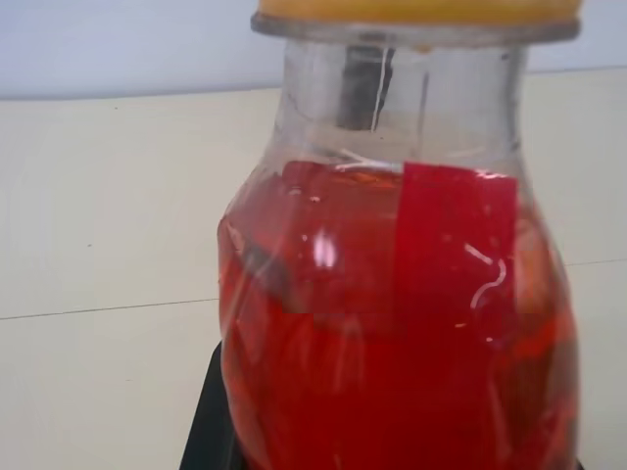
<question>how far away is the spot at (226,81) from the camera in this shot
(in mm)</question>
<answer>Around 468 mm.</answer>
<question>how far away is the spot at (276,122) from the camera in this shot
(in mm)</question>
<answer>Around 365 mm.</answer>
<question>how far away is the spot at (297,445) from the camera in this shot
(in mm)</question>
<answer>Around 64 mm.</answer>
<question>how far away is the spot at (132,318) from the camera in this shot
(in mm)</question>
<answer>Around 185 mm.</answer>
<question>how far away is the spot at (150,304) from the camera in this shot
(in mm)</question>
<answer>Around 193 mm.</answer>
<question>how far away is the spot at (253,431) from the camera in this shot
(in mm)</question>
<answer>Around 68 mm.</answer>
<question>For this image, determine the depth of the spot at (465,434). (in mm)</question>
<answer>Around 85 mm.</answer>
